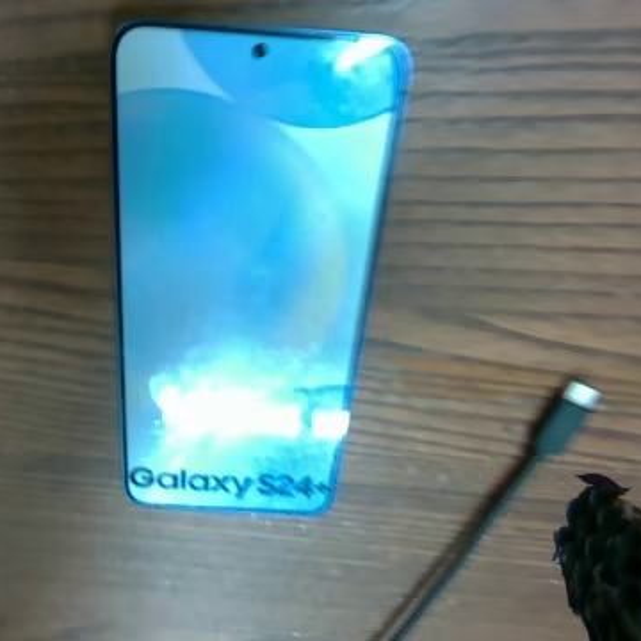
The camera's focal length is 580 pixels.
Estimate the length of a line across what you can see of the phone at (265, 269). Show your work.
Actual span ≈ 7.5 cm
Edges: (116, 262), (371, 274)
Apparent span = sqrt((371 - 116)^2 + (274 - 262)^2) = 255 px
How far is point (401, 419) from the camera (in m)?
0.204
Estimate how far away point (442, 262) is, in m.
0.178
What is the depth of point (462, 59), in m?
0.153
